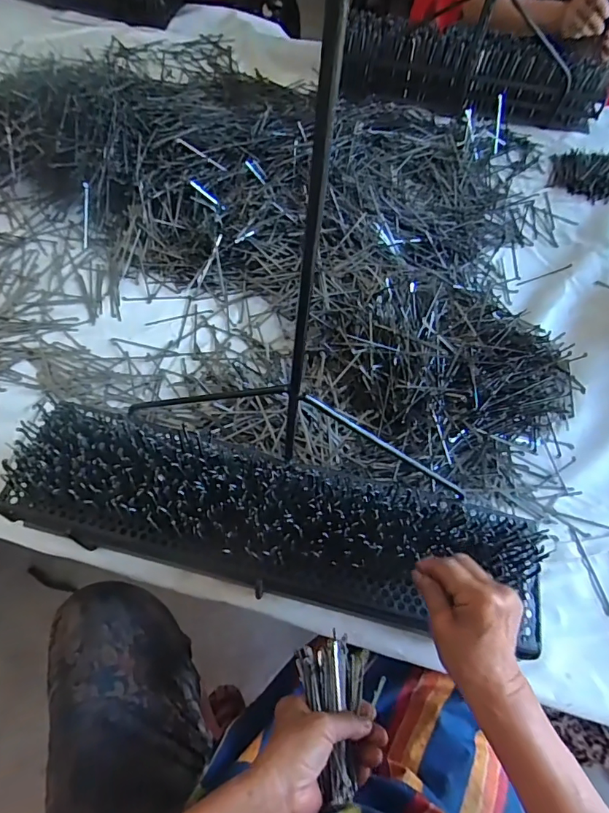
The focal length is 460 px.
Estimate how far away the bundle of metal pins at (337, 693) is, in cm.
42.6
